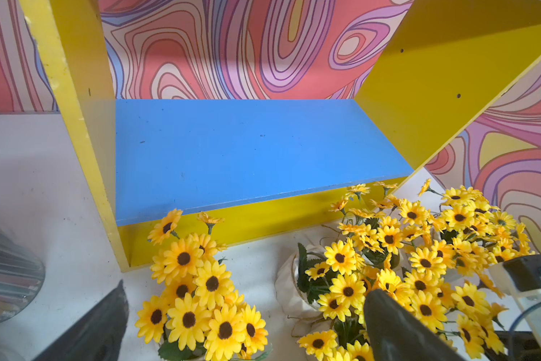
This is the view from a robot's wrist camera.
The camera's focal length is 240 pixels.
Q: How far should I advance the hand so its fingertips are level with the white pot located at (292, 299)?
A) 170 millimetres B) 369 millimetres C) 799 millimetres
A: A)
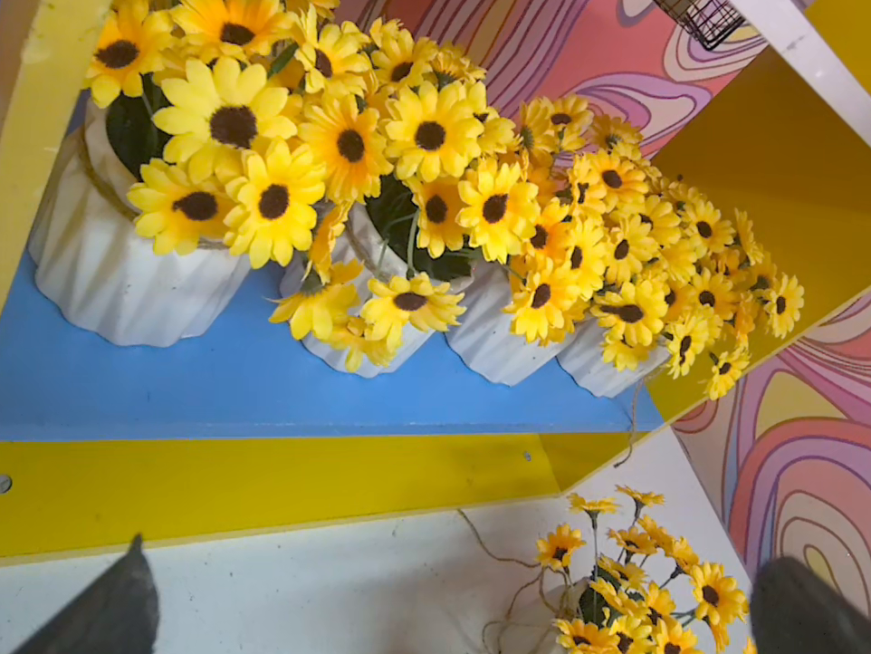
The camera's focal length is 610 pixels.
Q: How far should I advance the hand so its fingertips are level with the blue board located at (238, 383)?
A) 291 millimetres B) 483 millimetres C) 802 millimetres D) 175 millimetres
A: D)
